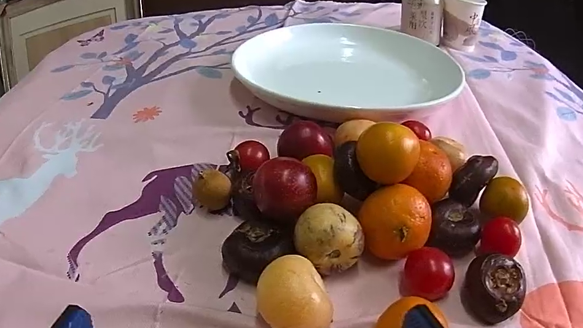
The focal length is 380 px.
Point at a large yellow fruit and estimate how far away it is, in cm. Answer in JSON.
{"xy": [294, 305], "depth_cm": 17.3}
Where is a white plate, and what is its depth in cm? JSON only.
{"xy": [328, 72], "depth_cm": 41.6}
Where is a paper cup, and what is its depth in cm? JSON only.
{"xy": [461, 8], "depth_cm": 43.3}
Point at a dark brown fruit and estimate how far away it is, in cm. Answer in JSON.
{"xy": [492, 294], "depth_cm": 17.3}
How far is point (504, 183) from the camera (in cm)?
21.5
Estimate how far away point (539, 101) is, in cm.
33.8
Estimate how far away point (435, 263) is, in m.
0.188
